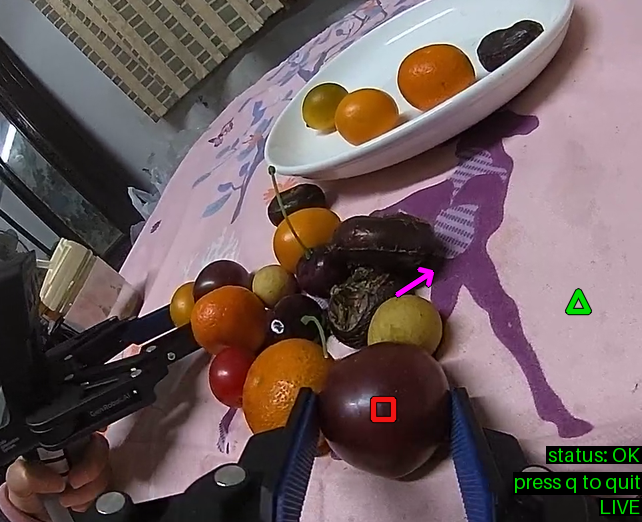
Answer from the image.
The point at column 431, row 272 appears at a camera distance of seventeen centimetres.
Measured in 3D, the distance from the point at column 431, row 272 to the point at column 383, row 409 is eight centimetres.
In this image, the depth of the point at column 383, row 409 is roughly ten centimetres.
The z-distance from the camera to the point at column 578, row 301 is eleven centimetres.
